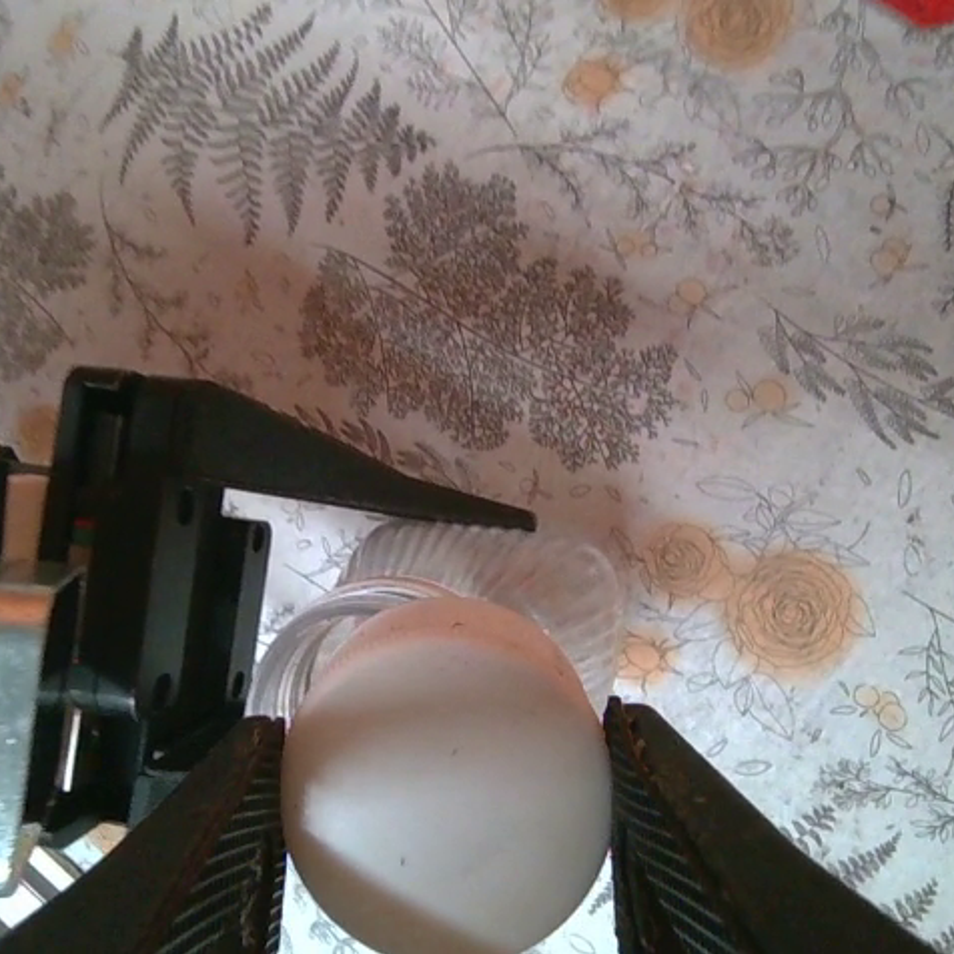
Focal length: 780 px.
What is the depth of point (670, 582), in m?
0.286
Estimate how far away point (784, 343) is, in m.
0.280
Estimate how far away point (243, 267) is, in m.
0.334
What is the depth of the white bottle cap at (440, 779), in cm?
8.9
